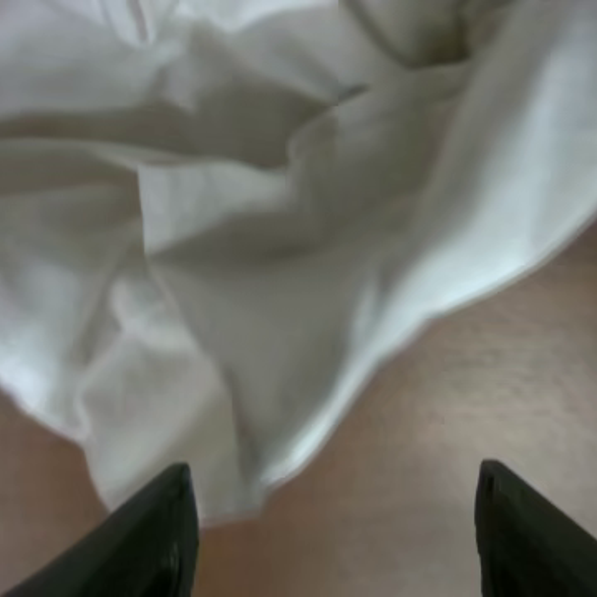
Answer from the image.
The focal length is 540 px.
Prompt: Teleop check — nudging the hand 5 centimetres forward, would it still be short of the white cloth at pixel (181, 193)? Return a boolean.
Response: true

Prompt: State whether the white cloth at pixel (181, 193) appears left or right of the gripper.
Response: Pretty sure it's left.

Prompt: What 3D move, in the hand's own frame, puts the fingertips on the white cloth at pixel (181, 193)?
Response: Move 3.9 centimetres left, 3.7 centimetres up and 6.3 centimetres forward.

